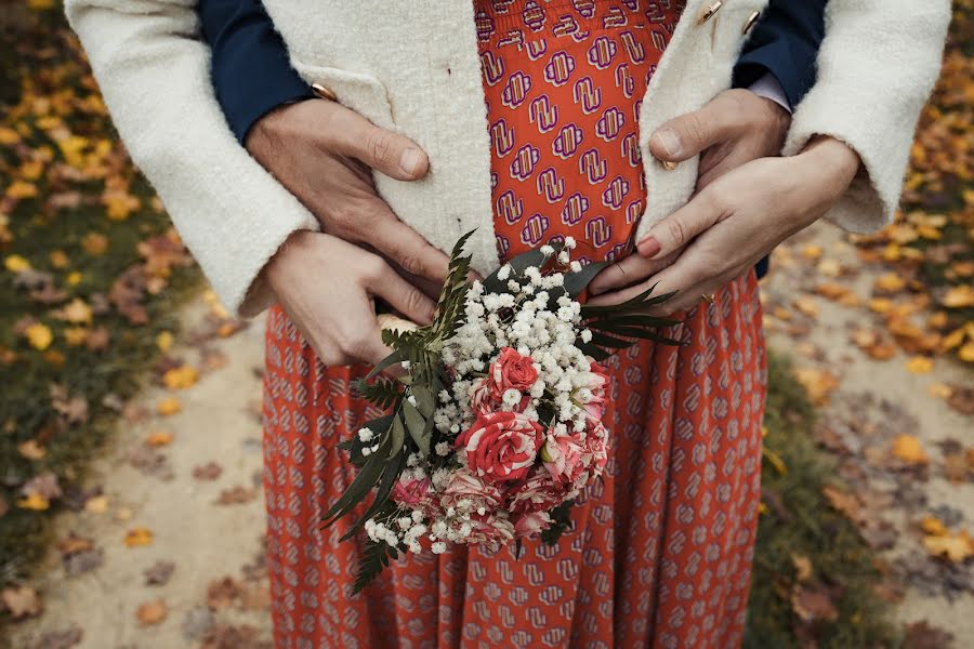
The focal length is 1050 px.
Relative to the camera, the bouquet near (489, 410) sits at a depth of 709 mm.
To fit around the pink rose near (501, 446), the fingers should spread 58 mm.
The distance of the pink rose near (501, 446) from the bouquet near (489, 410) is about 27 mm.
